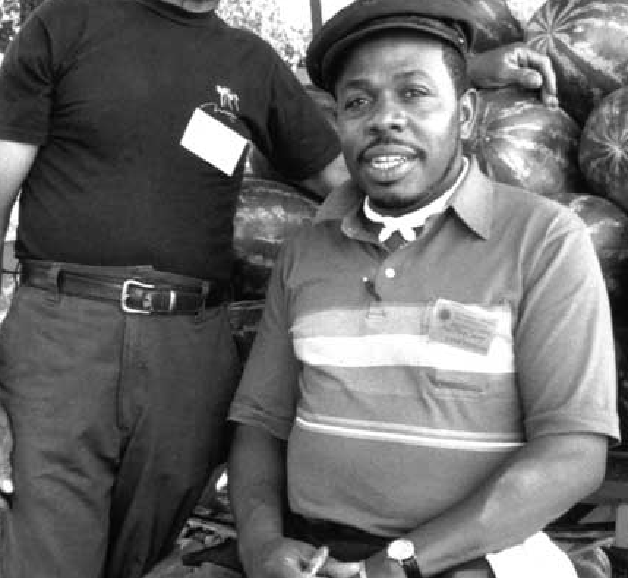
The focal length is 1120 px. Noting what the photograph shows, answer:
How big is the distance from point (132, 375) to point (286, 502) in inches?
19.5

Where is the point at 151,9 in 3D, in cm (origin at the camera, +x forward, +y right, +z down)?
(279, -41, -71)

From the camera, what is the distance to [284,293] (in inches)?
103

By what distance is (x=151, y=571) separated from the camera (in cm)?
286

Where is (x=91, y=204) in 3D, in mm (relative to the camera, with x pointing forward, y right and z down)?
(2732, -549, -209)

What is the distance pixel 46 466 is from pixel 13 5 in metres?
20.6

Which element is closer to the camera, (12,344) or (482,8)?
(12,344)

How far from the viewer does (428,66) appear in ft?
8.02

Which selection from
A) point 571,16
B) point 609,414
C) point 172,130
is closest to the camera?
point 609,414

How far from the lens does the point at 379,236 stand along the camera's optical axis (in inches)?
98.2

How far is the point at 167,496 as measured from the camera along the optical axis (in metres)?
2.90

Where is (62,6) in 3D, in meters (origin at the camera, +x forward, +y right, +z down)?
(2.74, -0.63, -0.71)

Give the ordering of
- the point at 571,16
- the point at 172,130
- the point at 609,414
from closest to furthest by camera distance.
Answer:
the point at 609,414 < the point at 172,130 < the point at 571,16

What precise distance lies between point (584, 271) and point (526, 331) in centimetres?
18

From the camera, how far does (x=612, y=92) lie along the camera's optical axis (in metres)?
3.25

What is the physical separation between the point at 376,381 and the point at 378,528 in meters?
0.30

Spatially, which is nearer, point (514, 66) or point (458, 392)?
point (458, 392)

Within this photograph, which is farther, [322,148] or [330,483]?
[322,148]

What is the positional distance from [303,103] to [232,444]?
3.16ft

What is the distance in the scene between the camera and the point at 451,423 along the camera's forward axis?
2295 mm

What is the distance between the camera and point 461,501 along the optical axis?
7.45 feet

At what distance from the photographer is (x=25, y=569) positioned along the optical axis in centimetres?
279

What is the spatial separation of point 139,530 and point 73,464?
0.97ft
